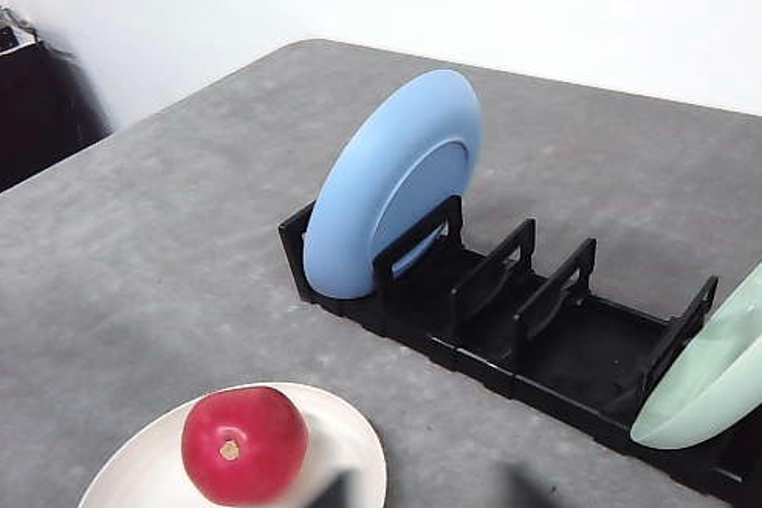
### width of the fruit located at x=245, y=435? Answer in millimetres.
Somewhere near 75 millimetres.

